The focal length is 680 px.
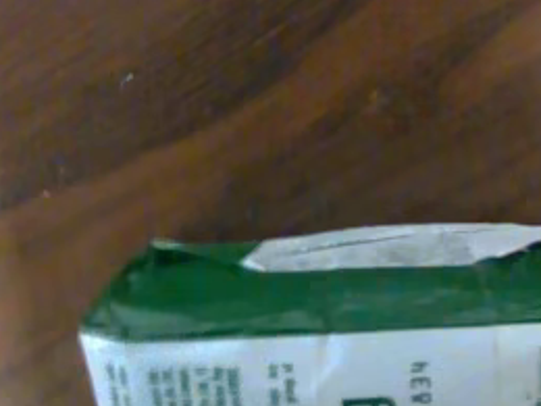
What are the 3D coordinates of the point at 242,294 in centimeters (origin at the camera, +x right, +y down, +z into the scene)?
(-0.3, 0.9, 6.8)

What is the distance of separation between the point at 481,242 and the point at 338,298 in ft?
0.074

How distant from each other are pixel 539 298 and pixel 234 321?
2.9 cm

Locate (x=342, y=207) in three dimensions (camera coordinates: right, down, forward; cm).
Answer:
(0.9, 0.1, 8.7)

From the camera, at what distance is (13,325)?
0.098 m

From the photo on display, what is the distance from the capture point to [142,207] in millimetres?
90

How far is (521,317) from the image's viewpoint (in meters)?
0.059

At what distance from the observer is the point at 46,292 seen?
0.096 meters

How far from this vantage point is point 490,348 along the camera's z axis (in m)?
0.059

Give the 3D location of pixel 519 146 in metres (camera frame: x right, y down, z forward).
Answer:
(0.031, -0.007, 0.081)

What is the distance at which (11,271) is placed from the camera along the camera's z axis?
96 millimetres

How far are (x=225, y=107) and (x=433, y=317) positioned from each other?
3.9 cm

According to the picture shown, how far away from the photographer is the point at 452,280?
0.065m

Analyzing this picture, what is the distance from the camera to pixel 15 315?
9.7 cm

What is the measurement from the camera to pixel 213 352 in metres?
0.063

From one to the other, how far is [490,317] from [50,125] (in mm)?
59

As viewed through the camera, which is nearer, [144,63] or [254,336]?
[254,336]

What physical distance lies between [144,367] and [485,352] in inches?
1.24

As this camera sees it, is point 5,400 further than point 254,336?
Yes

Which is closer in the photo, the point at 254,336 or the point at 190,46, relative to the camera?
the point at 254,336
